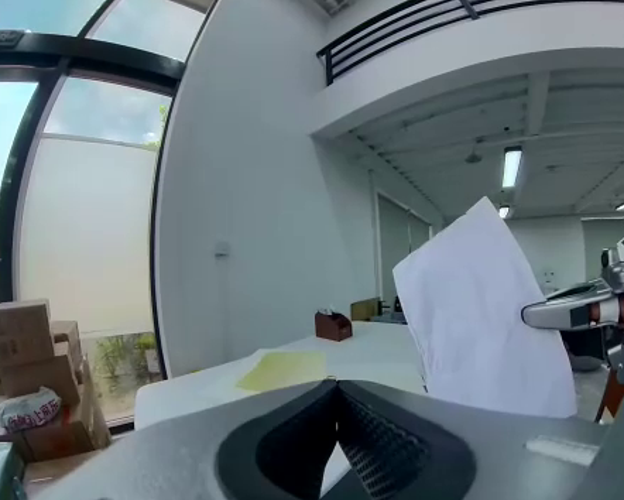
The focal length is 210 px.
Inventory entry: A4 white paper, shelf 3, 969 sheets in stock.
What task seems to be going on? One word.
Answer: Handling
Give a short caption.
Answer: A robot gripper holds up a white sheet above a white table in a bright, high-ceilinged room.
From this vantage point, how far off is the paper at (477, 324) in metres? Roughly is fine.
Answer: It's roughly 0.2 metres from the lens.
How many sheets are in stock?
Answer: 969 sheets
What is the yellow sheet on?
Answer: The white table
